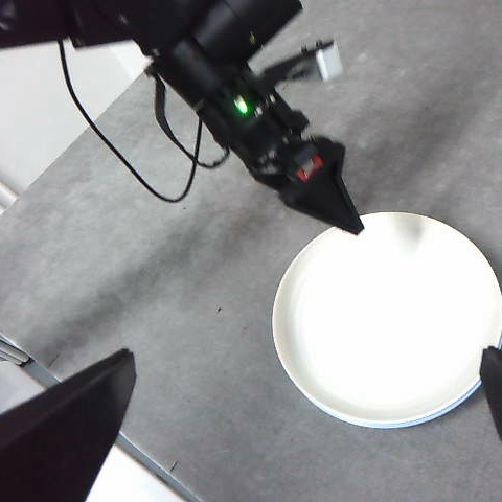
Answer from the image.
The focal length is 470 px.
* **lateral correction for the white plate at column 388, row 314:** right
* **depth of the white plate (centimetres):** 44.0
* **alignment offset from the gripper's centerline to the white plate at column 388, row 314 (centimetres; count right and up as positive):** (7.5, -14.3)
